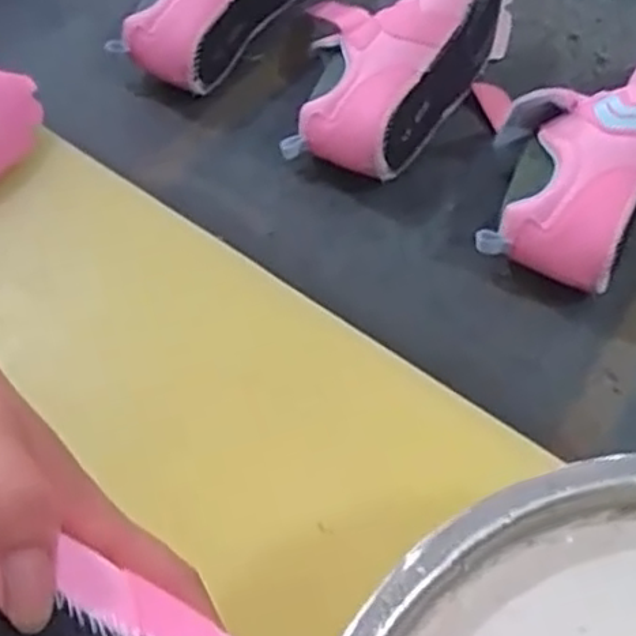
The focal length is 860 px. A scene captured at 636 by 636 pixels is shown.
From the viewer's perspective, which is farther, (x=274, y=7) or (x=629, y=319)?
(x=274, y=7)

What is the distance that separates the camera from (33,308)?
0.531 meters

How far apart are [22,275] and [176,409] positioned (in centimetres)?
14.0

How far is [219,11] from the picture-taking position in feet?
2.147

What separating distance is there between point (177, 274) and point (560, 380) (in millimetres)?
255

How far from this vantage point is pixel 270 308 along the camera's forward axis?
1.724ft

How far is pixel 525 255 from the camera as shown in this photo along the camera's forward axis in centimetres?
57.7

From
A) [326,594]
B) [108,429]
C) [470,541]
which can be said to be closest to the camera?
[470,541]

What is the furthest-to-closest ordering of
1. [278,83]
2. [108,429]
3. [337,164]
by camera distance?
[278,83] > [337,164] > [108,429]

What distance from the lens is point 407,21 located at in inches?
25.54

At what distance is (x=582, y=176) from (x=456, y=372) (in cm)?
15.1

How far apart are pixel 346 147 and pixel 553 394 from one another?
22.1 cm

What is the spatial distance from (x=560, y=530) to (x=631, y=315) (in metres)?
0.246

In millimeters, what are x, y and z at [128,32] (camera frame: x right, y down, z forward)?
(-150, -226, 662)

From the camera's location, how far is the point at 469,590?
1.238 ft

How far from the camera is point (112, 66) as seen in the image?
0.687 meters

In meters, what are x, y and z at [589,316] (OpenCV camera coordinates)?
(0.182, -0.001, 0.587)

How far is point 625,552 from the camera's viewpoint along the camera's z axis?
0.386m

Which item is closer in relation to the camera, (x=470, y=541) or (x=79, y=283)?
(x=470, y=541)

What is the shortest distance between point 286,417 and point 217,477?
0.170 ft

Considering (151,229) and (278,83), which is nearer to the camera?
(151,229)

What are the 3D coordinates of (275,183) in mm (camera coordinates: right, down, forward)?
(-32, -102, 642)

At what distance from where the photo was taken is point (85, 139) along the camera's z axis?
660mm
